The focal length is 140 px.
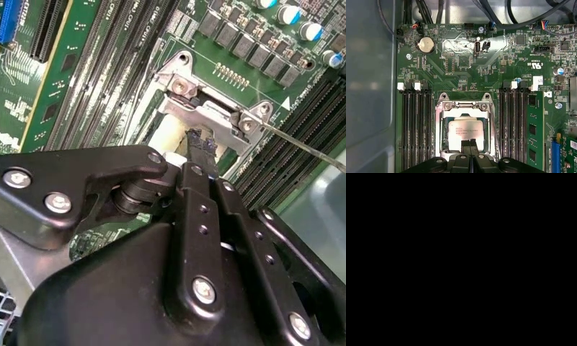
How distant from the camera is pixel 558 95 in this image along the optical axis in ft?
0.603

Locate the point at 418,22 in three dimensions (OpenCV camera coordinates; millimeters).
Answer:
(-50, -79, 171)

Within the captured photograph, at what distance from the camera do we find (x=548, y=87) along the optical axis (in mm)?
184

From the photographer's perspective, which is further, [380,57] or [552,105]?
[552,105]

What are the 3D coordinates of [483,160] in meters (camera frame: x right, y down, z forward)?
(0.016, 0.052, 0.103)

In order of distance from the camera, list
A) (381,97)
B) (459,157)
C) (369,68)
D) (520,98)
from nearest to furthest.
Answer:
(459,157) → (369,68) → (381,97) → (520,98)

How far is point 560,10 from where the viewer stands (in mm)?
185

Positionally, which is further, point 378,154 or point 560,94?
point 560,94

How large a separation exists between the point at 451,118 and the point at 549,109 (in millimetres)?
126

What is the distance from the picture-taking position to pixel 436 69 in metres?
0.187

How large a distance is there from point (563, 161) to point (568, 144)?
0.024 meters

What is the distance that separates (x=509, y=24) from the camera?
0.586ft

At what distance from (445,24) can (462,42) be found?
0.108 ft

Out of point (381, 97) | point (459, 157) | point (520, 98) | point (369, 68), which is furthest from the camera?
point (520, 98)

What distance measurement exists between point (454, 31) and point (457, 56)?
0.108 feet

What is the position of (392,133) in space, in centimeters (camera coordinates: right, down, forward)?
(-8.6, 5.8, 17.9)

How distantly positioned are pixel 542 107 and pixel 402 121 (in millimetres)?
166

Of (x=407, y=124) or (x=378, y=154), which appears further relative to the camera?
(x=407, y=124)

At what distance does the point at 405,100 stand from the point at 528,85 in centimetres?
15.9

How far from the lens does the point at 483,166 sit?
9.3cm

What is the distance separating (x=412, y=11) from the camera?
0.206 m

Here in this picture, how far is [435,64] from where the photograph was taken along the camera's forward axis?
0.613ft

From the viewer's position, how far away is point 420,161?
0.181 meters
